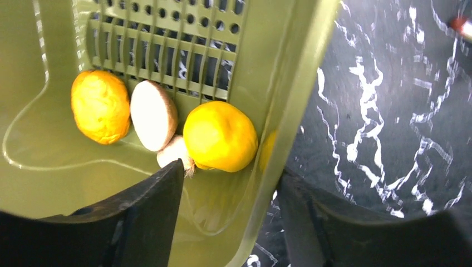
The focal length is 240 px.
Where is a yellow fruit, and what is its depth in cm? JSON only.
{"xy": [99, 93], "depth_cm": 25.1}
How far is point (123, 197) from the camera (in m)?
0.089
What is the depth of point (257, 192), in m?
0.129
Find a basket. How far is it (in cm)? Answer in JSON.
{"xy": [233, 51], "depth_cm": 24.9}
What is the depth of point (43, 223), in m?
0.043
